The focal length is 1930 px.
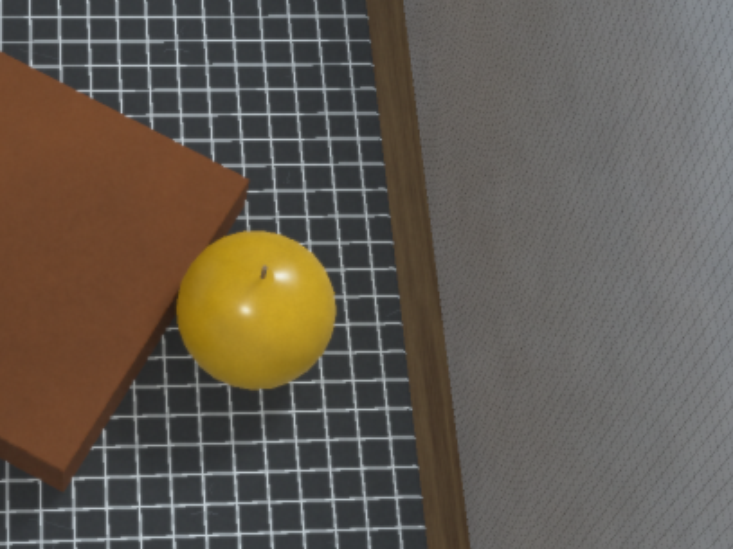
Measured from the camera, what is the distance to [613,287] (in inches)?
48.17

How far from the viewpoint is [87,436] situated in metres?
0.95

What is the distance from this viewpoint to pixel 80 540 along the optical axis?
95.6cm

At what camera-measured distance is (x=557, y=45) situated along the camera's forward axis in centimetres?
134.2

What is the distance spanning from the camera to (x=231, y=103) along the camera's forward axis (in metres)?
1.08

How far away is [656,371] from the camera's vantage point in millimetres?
1141

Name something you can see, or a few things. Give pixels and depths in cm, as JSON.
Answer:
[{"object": "box", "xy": [4, 252], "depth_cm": 99.0}]

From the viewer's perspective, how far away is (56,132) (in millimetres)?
1026
